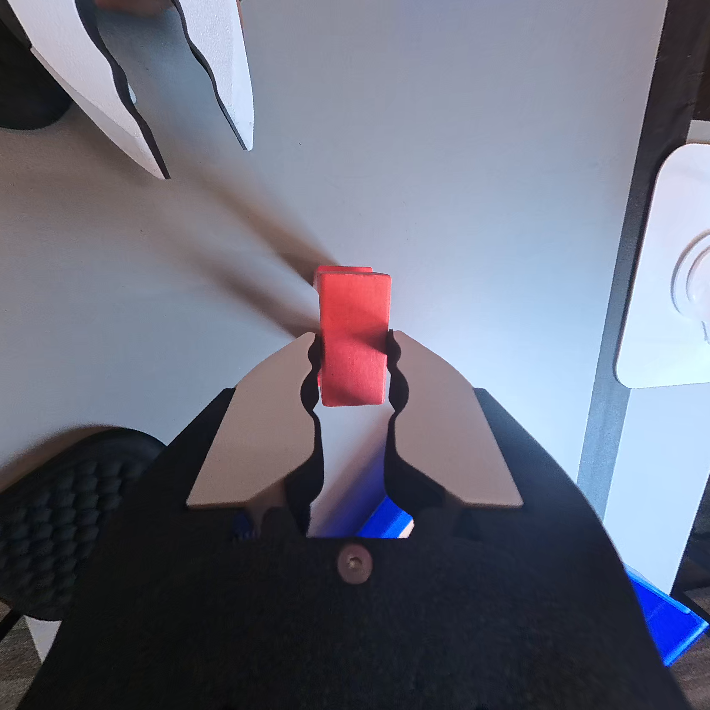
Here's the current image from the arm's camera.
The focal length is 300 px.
* **the point at (291, 133) observed depth (centimetres):** 21.5
* **the point at (692, 442) vs the point at (329, 399) farther:** point at (692, 442)
* **distance camera to the point at (293, 288) (centimetres):** 24.1
* **the point at (394, 455) to the point at (293, 288) straight line (centimetres):** 19.5
* **distance from camera to the point at (394, 455) (centimetres):** 7.2
* **camera depth of the point at (532, 522) (centimetres):** 5.9
